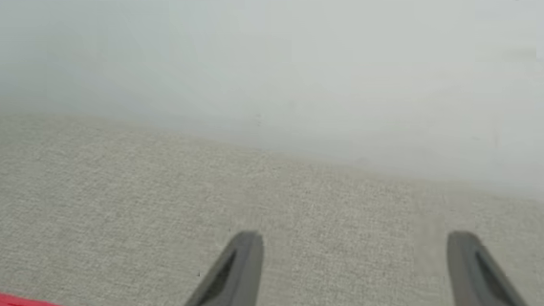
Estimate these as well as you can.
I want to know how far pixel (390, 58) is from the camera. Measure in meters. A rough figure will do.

0.48 m

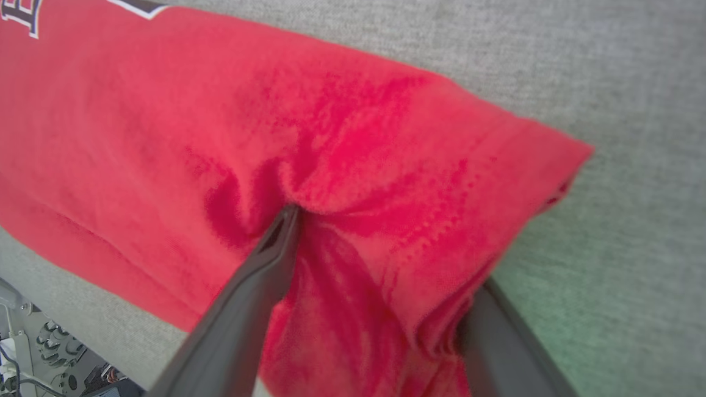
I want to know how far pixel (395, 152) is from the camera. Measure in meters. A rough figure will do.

0.08 m

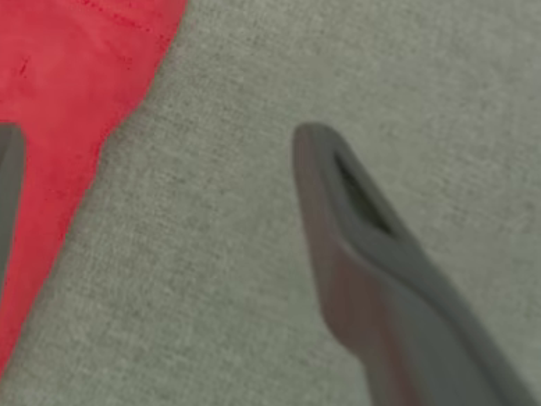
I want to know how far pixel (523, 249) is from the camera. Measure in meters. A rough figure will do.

0.22 m

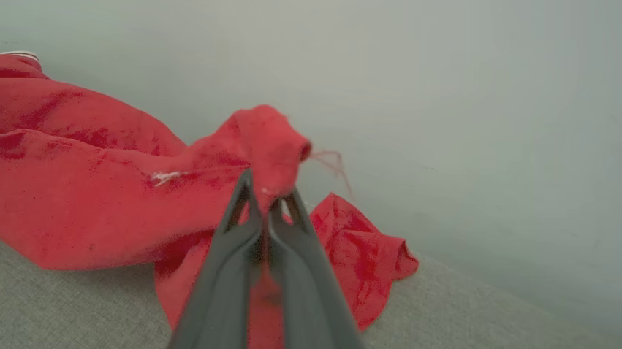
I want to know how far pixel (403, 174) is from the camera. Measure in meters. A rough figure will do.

0.40 m

